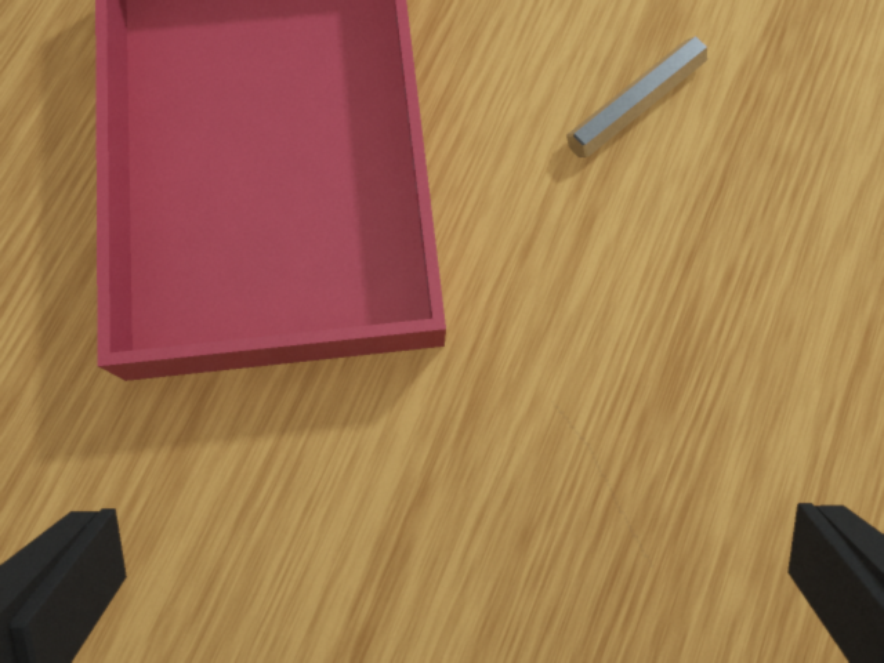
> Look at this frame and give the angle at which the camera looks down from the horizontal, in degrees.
75
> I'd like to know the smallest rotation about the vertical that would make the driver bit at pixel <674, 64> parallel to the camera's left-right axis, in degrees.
41
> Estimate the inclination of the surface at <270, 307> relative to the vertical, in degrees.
90
